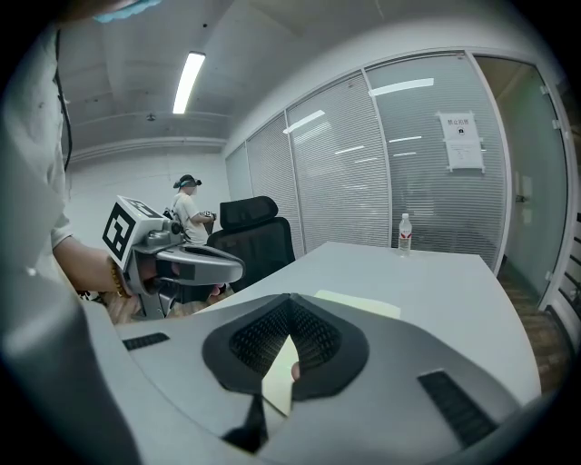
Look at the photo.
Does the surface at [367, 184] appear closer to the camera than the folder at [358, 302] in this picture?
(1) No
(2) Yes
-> (1) No
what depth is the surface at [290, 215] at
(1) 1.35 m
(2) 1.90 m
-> (2) 1.90 m
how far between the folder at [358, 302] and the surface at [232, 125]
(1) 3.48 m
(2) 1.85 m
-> (1) 3.48 m
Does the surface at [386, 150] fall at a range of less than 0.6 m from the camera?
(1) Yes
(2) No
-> (2) No
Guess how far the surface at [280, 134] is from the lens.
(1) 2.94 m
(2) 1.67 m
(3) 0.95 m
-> (2) 1.67 m
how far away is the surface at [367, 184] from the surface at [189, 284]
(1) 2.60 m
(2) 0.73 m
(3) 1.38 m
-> (3) 1.38 m
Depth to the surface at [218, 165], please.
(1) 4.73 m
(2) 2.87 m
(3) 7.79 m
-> (2) 2.87 m
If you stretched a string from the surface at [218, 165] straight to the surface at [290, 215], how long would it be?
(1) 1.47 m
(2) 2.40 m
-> (2) 2.40 m
